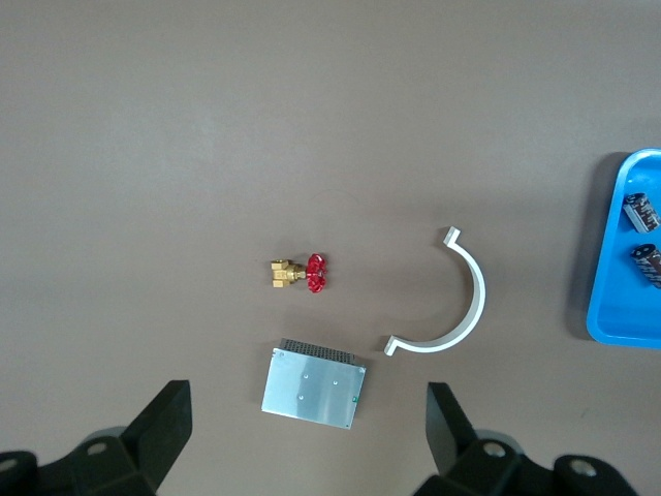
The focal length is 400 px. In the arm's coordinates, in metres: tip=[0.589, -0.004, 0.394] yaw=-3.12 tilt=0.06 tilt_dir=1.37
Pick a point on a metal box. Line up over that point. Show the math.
Metal box: at (312, 385)
Where the gripper would land: (330, 255)
Offset right in the picture ≈ -0.028 m
Offset up in the picture ≈ -0.177 m
Picture right, in the arm's axes = (cos(yaw), sin(yaw)) = (cos(-3.12), sin(-3.12)) = (-1.000, -0.022)
Picture up, in the arm's axes = (-sin(yaw), cos(yaw)) = (0.022, -1.000)
Move = offset right · picture right + offset up · picture up = -0.028 · (-1.000, -0.022) + (-0.177) · (0.022, -1.000) = (0.024, 0.178) m
New position = tip + move = (0.589, -0.004) + (0.024, 0.178) = (0.613, 0.174) m
Distance to move = √(0.024² + 0.178²) = 0.180 m
Lined up before moving (within 0.02 m)? 0.180 ≥ 0.02, so no
